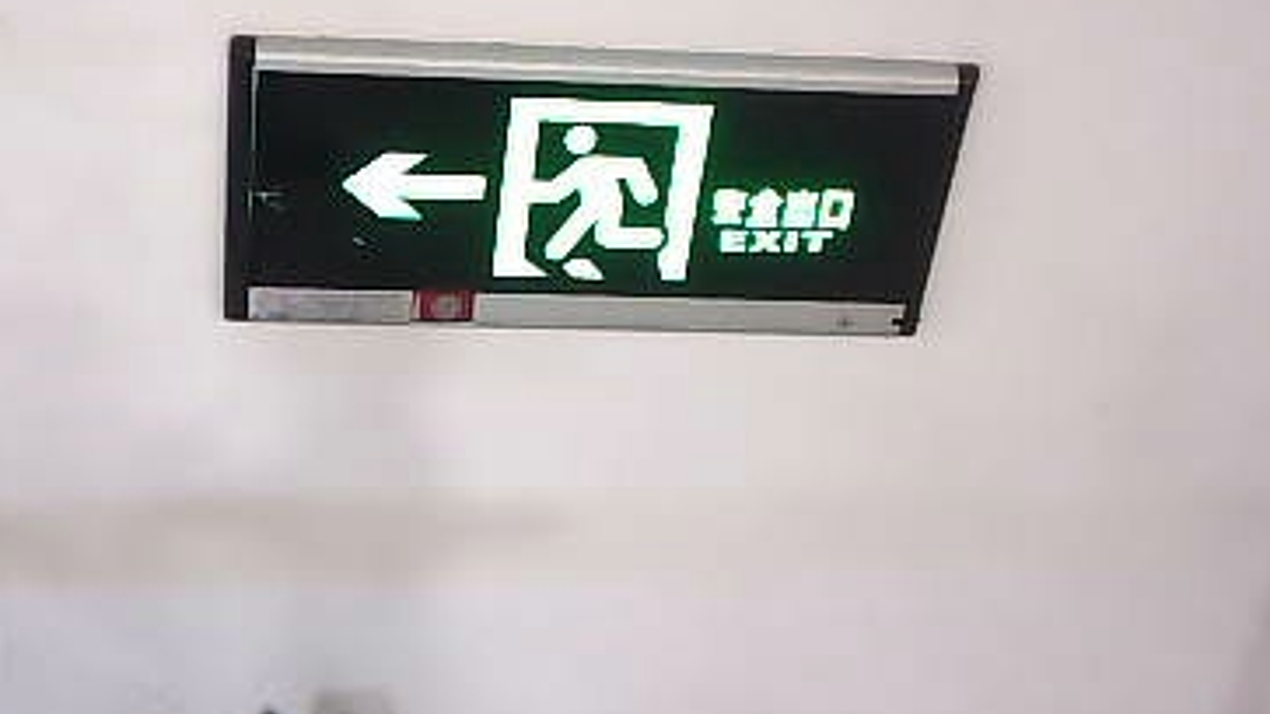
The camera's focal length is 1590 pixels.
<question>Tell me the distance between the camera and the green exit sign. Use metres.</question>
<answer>Close to 0.810 metres.</answer>
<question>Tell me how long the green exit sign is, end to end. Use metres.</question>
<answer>Probably 0.372 metres.</answer>
